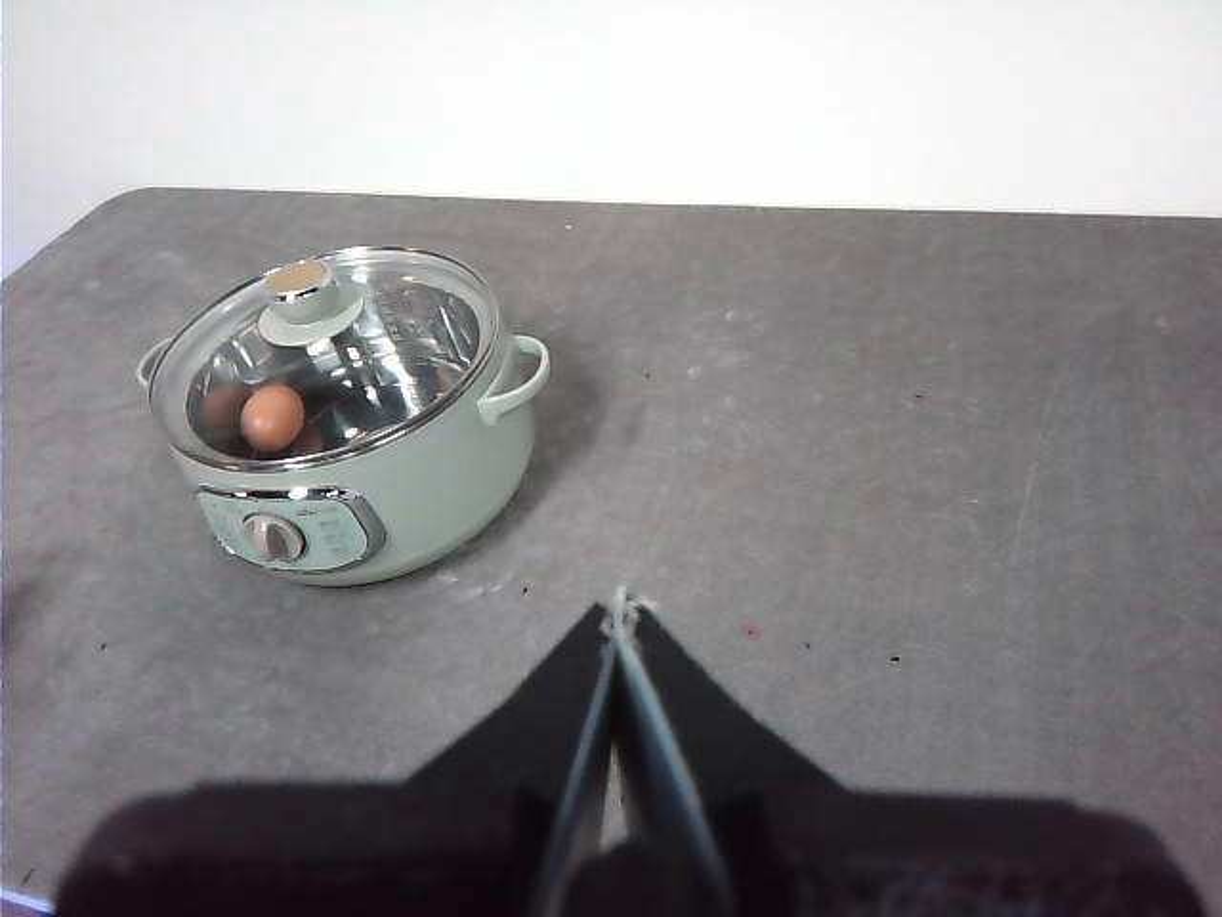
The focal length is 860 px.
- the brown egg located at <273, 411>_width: 4.7 centimetres
